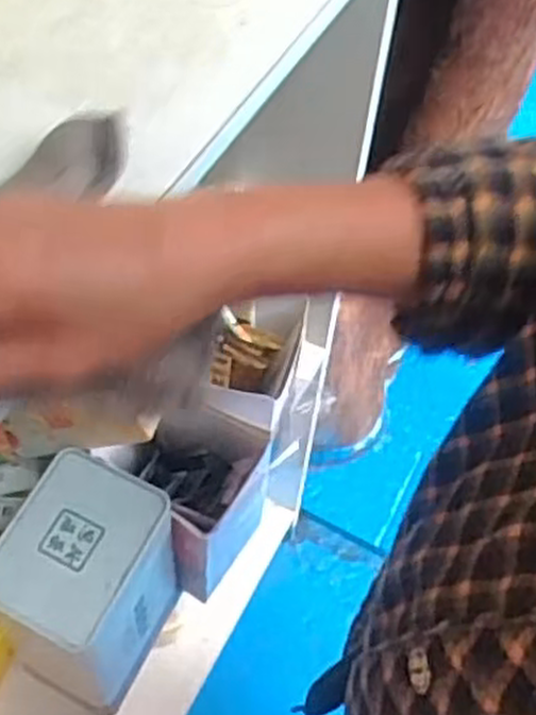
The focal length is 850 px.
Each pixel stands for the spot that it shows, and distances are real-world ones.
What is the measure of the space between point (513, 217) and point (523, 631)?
0.159 m

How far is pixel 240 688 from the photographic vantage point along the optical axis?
4.153ft

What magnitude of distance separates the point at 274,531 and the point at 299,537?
106 mm

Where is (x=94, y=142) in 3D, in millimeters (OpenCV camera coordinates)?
(-80, -99, 378)

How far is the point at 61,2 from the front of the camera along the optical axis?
464 millimetres

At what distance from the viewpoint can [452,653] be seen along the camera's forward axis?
254 millimetres

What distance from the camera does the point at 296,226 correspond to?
0.306 m

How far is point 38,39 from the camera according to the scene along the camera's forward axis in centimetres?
45.0

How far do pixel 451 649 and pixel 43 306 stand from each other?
16.0 cm

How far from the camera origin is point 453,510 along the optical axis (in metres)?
0.313

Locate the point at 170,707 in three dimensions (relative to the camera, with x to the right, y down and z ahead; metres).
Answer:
(-0.134, 0.464, 1.160)

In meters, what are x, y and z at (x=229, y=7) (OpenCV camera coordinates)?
(-0.022, -0.199, 0.467)

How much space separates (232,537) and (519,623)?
547 millimetres

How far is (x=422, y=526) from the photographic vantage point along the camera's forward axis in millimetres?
328

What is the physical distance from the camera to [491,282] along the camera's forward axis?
335 millimetres

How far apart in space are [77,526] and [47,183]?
12.37 inches

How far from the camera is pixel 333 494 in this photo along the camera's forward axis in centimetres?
145.8

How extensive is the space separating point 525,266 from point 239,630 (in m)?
1.072
